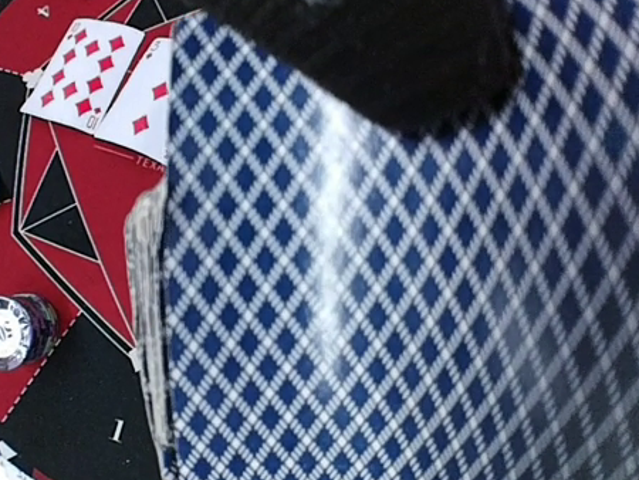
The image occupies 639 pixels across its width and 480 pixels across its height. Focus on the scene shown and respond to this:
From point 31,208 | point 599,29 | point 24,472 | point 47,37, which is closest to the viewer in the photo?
point 599,29

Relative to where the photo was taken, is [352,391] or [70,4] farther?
[70,4]

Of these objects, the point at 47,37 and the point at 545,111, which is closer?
the point at 545,111

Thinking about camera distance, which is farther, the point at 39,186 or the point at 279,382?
the point at 39,186

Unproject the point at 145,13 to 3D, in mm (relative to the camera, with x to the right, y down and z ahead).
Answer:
(-125, -162, 307)

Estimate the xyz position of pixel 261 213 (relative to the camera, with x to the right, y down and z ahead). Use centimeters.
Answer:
(-0.6, -0.3, 4.9)

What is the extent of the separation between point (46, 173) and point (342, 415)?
29.0cm

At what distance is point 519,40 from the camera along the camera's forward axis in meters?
0.037

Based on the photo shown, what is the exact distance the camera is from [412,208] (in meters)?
0.046

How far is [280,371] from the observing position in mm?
49

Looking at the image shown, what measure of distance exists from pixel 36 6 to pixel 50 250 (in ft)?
0.646

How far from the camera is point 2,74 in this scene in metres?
0.281

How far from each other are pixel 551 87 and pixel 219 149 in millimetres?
33

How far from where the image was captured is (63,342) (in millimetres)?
249

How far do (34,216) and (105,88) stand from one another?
0.311 ft

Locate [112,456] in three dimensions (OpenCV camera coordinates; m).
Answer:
(-0.116, 0.123, 0.238)

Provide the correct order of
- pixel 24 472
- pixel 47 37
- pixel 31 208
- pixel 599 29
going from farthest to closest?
pixel 47 37, pixel 31 208, pixel 24 472, pixel 599 29

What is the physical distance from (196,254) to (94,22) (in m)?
0.328

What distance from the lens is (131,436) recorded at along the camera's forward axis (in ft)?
0.798

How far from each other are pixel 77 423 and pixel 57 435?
1.5 centimetres

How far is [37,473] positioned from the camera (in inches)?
8.97

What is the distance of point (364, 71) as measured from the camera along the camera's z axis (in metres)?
0.043

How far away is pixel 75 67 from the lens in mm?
285
